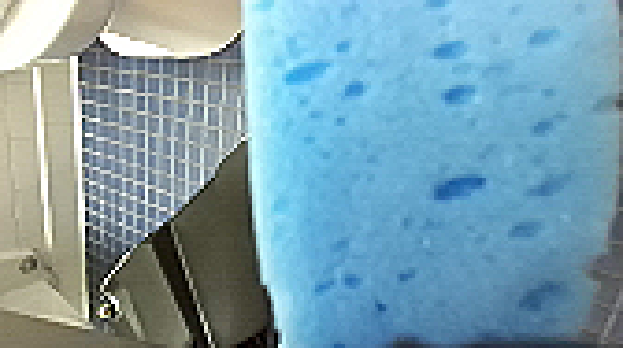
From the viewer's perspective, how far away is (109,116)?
95.6 cm

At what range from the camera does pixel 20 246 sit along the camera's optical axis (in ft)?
3.283

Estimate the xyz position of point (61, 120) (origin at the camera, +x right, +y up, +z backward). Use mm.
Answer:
(-765, 180, -1019)

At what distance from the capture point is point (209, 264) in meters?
0.532

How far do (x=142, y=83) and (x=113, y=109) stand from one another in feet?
0.513

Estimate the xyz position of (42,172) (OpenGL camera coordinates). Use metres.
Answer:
(-0.813, 0.015, -1.005)

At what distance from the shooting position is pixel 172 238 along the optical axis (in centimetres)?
57.5

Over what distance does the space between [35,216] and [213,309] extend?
85.5 cm

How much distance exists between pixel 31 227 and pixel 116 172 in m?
0.334

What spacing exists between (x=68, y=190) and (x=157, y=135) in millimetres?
467

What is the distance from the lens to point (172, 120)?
0.840 m

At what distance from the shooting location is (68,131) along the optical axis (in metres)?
1.042

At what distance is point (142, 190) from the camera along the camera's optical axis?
0.954m

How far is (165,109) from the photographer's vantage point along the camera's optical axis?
2.770 feet

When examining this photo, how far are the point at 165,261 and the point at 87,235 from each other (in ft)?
2.578

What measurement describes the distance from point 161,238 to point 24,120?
2.430 feet

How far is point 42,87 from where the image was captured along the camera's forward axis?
0.955m

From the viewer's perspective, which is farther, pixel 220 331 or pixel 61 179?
pixel 61 179

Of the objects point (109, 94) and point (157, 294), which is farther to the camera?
point (109, 94)

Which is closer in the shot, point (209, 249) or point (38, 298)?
point (209, 249)

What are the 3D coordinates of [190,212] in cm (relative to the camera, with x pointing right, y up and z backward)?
(-19.1, -6.2, -55.2)
